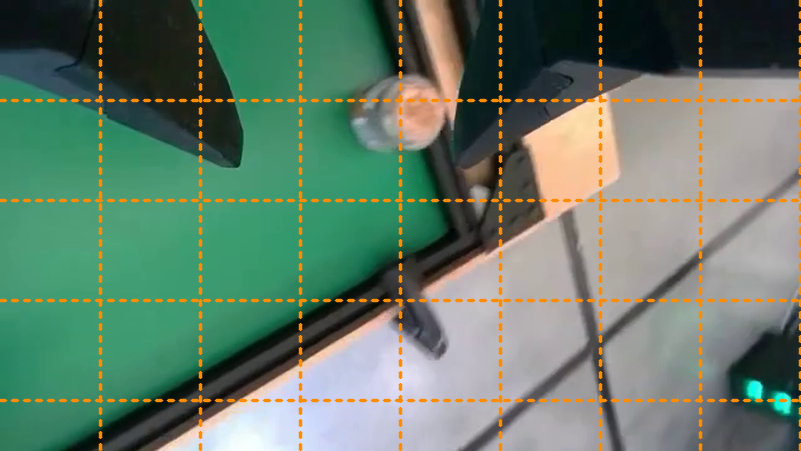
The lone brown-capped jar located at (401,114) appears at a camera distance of 0.211 m.
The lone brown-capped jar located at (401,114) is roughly 0.041 m across.
